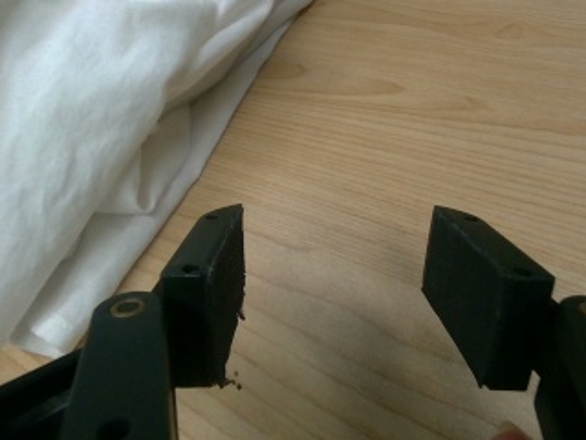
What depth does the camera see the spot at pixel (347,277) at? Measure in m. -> The depth is 0.138 m.
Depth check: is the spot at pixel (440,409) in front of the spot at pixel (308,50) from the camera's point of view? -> yes
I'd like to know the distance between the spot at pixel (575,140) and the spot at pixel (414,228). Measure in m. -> About 0.077 m, straight-line.
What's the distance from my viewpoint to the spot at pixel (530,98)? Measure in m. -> About 0.172 m.
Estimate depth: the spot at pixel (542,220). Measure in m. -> Roughly 0.138 m from the viewpoint.
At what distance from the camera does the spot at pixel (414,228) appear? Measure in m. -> It's about 0.145 m away.
